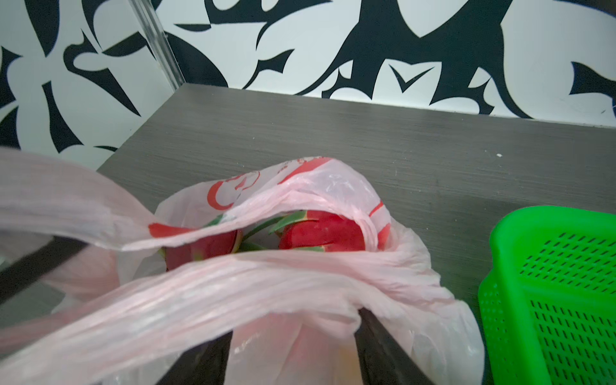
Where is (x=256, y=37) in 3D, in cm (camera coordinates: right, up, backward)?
(-9.5, 32.9, -48.6)

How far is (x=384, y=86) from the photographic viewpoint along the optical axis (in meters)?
0.485

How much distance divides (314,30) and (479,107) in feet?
1.260

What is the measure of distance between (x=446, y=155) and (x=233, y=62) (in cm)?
51.6

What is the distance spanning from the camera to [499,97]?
1.453 feet

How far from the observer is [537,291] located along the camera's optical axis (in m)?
0.240

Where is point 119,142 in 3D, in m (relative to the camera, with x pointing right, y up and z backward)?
(-0.413, 0.111, -0.498)

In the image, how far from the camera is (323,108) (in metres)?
0.487

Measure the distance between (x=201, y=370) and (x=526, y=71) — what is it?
25.00 inches

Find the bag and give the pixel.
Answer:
(333, 186)

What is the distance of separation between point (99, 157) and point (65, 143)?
58 mm

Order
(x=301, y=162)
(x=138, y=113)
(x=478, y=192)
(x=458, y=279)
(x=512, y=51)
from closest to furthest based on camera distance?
(x=301, y=162), (x=458, y=279), (x=478, y=192), (x=512, y=51), (x=138, y=113)

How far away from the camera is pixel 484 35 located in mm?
391

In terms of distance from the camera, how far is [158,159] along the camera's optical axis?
1.412ft

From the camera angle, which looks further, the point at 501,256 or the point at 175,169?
the point at 175,169

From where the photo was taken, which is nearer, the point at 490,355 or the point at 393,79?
the point at 490,355

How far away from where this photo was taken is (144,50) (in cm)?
52.0

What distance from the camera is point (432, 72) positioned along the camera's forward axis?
1.464ft
